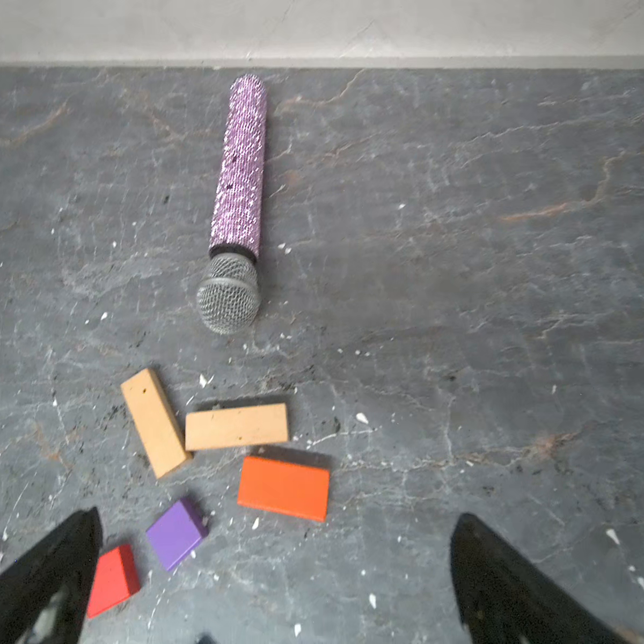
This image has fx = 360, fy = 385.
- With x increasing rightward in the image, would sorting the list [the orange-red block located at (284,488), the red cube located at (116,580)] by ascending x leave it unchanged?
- no
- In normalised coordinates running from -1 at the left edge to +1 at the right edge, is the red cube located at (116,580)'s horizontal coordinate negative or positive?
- negative
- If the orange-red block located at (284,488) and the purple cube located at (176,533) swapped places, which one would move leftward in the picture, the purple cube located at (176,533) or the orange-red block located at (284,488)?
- the orange-red block
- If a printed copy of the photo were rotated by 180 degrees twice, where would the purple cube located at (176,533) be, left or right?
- left
